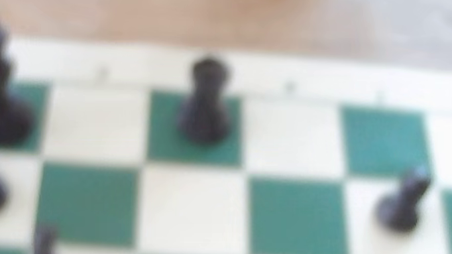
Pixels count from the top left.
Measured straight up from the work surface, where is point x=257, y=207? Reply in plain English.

Relative to the work surface, the height of point x=257, y=207 is 0.0 centimeters.

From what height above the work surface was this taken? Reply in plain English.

The camera is 25.3 centimeters above the work surface.

